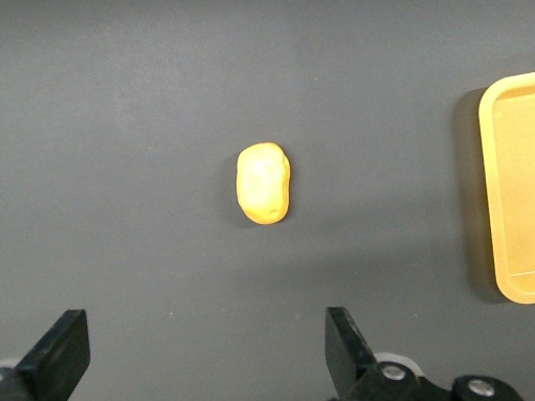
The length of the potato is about 9.3 centimetres.
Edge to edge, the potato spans 5.8 centimetres.
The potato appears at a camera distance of 45.2 centimetres.
